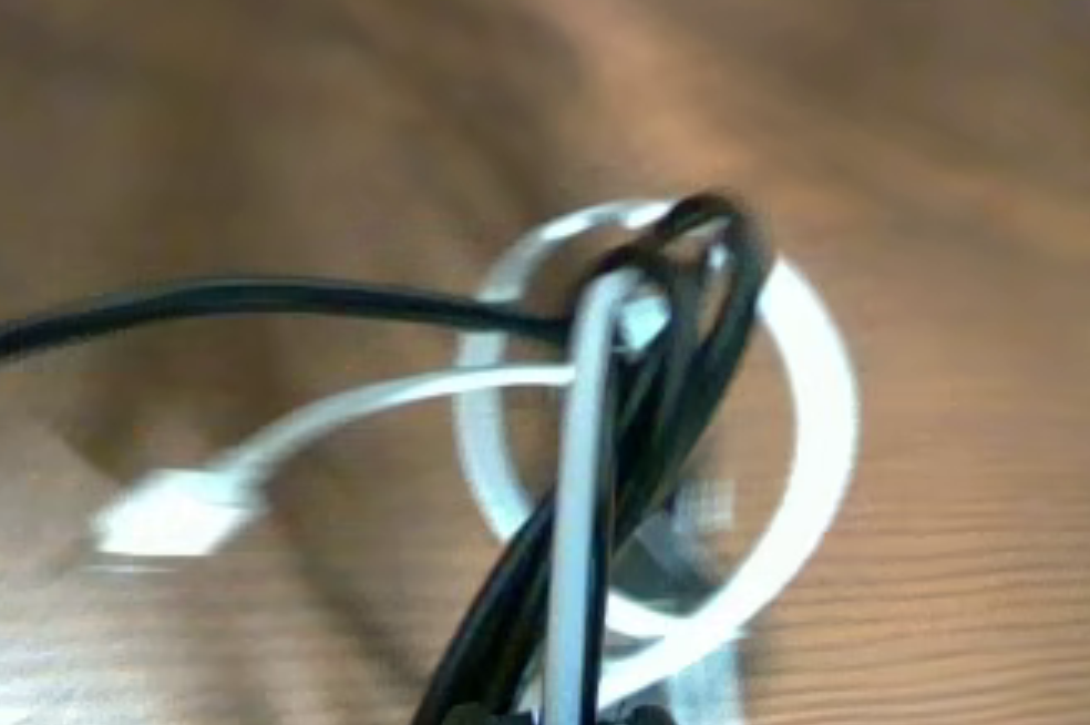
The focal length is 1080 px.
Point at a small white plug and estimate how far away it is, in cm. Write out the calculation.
Position in the image: (184, 507)
Edges: (98, 513), (260, 513)
Apparent size = 260 - 98 = 162 px
Physical size ≈ 2.7 cm
Depth = focal length × physical size / apparent size = 1080 × 2.7 / 162 = 18.0 cm
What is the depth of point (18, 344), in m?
0.171
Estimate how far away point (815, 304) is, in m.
0.255
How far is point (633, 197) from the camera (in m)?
0.228
